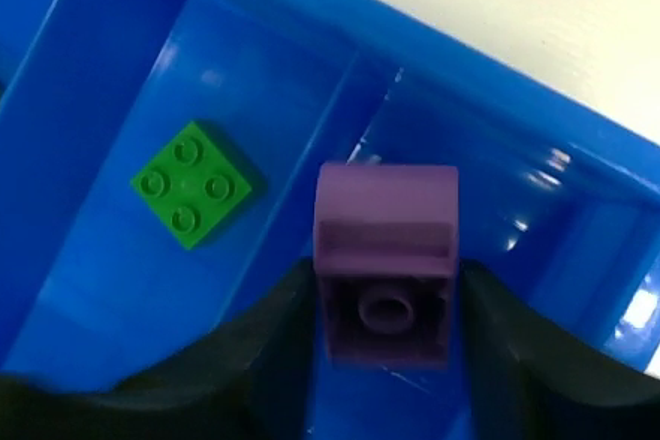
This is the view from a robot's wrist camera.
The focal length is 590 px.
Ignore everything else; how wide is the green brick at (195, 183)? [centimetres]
The green brick at (195, 183): about 3.2 centimetres.

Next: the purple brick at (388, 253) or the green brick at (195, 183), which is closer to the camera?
The purple brick is nearer the lens.

